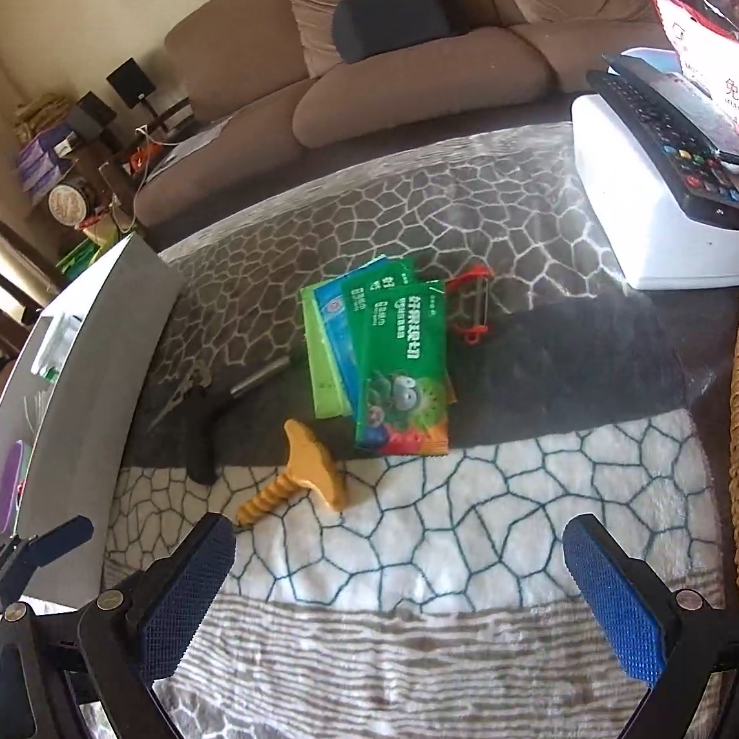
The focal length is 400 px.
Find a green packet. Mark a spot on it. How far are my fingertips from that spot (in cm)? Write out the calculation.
Where the fingertips would meet: pixel (402, 506), depth ~ 12.9 cm
Green packet: pixel (402, 410), depth ~ 24.5 cm
Forward = object depth - fingertip depth = 24.5 - 12.9 = 11.6 cm
Right of the fingertips ~ 0.1 cm
Down from the fingertips ~ -2.8 cm
Straight-line distance = sqrt(forward**2 + right**2 + down**2) = sqrt(11.6**2 + 0.1**2 + (-2.8)**2) = 11.9 cm
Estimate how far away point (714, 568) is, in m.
0.145
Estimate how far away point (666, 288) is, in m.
0.228
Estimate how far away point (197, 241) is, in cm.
51.9
